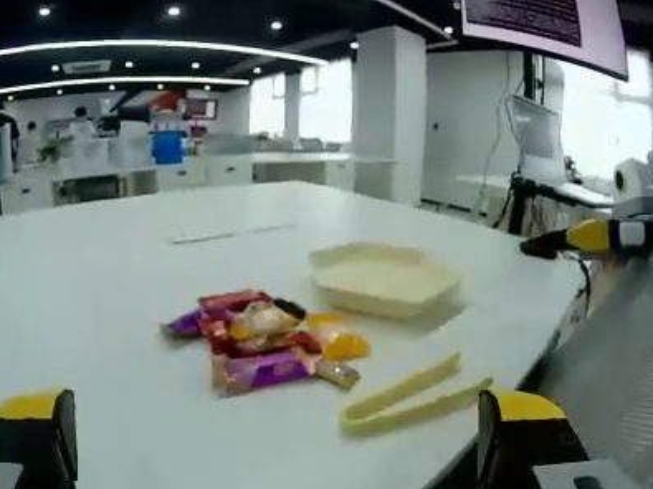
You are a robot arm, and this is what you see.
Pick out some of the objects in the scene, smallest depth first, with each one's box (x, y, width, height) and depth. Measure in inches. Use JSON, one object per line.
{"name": "yellow tongs", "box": [341, 354, 152, 82], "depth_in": 9.0}
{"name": "purple snack wrapper", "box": [222, 350, 89, 43], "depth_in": 10.3}
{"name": "red snack wrapper", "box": [225, 330, 96, 28], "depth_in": 12.1}
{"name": "red snack wrapper", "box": [198, 316, 37, 39], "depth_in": 12.8}
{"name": "purple snack wrapper", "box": [162, 307, 71, 32], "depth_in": 12.9}
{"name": "red snack wrapper", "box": [198, 289, 73, 23], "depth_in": 15.3}
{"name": "beige plastic tray", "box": [309, 243, 152, 76], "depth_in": 18.8}
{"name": "monitor screen", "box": [184, 99, 33, 20], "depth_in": 199.6}

